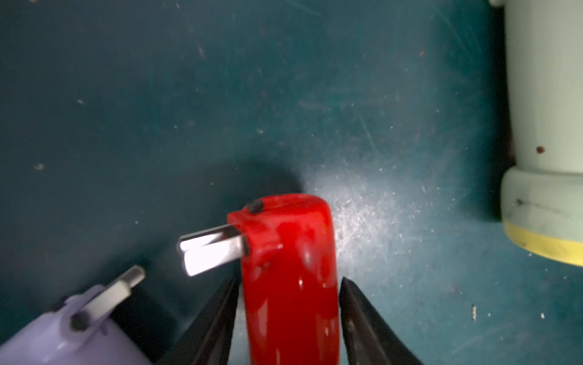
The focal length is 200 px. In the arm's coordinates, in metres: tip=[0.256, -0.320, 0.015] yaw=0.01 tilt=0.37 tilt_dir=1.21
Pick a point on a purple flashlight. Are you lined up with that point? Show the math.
Purple flashlight: pixel (63, 341)
Going straight down, the gripper lands at: (288, 291)
Offset right in the image ≈ -0.084 m
Offset up in the image ≈ -0.003 m
Image right, in the arm's axes = (cos(yaw), sin(yaw)) = (cos(0.01), sin(0.01)) = (1.000, 0.010)
Image up, in the arm's axes = (-sin(yaw), cos(yaw)) = (-0.010, 1.000)
Move = offset right × image right + offset up × image up = -0.084 × (1.000, 0.010) + (-0.003) × (-0.010, 1.000) = (-0.084, -0.004) m
Target = tip + move = (0.256, -0.320) + (-0.084, -0.004) = (0.172, -0.324) m
Length of the move = √((-0.084)² + (-0.004)²) = 0.084 m
Lined up (within 0.02 m)? 0.084 ≥ 0.02, so no
